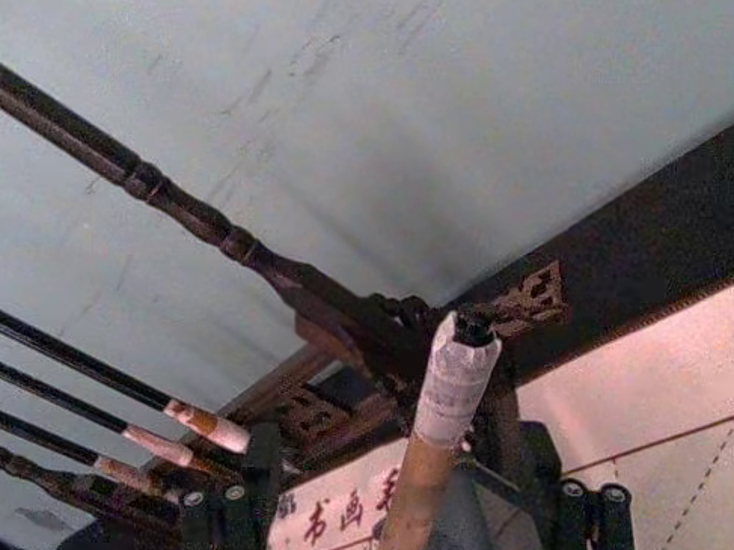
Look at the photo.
At which pixel can you see a handle, and how far away, in cm? (Use "NOT_FOUND" if it's out of view.)
[439, 410], 14.1 centimeters
Quick check: how far is pixel [247, 404] from pixel [437, 287]? Give it in cm. Answer in a sentence.
The distance is about 15.8 centimeters.
